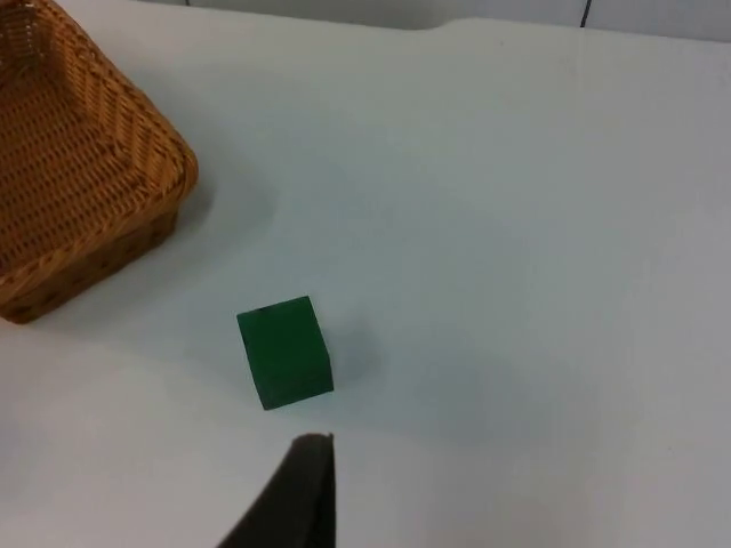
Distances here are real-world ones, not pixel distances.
Q: How far is pixel [122, 206] located from pixel [513, 175]?
A: 31.0 centimeters
Q: Pixel [117, 187] or pixel [653, 392]: which one is nearer the camera?
A: Pixel [653, 392]
Q: At what distance from the camera does pixel [122, 206] appear?
A: 53.9 centimeters
Q: Please estimate how far pixel [539, 298] lies from pixel [117, 187].
A: 33.5 centimeters
Q: how far between pixel [387, 459] and pixel [653, 392]
A: 18.4 centimeters
Q: Which is closer to the camera if you compare pixel [692, 145] and pixel [539, 298]?
A: Pixel [539, 298]
Q: In this picture, how far from the camera is pixel [513, 175]?
A: 57.0 centimeters
